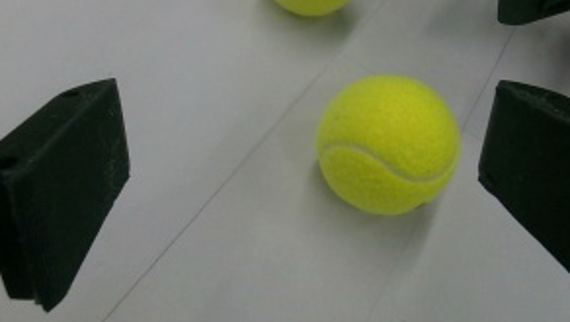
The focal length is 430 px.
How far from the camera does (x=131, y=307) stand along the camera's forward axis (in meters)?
0.178

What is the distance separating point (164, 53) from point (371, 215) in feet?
0.498

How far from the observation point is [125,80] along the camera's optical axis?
0.235 m

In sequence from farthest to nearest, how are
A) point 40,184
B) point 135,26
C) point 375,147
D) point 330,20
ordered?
point 330,20 > point 135,26 > point 375,147 > point 40,184

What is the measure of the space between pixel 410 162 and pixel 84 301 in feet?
0.479

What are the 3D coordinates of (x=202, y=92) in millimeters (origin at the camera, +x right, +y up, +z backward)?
(-48, 39, -241)

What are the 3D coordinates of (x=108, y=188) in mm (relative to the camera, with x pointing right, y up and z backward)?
(-38, -6, -91)

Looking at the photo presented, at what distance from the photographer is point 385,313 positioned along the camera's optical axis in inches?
7.84

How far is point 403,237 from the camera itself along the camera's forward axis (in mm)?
220

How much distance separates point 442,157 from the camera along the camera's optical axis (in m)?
0.180

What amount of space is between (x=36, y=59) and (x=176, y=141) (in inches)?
3.71

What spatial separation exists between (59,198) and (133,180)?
0.138m

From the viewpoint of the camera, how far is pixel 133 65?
0.790ft

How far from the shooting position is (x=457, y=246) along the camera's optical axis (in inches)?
8.80

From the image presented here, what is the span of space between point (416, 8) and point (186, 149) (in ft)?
0.698

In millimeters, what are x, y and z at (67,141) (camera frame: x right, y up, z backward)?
(-39, 4, -75)

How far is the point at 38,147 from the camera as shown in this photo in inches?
2.70

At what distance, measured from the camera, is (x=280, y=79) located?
25.8 centimetres

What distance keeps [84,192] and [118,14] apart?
0.699 feet

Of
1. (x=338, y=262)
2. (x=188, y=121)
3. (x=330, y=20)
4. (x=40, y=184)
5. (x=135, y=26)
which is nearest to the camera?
(x=40, y=184)

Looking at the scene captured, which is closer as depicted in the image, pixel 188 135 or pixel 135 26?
pixel 188 135

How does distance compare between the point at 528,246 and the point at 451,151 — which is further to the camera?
the point at 528,246

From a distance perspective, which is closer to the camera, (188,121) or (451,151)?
(451,151)
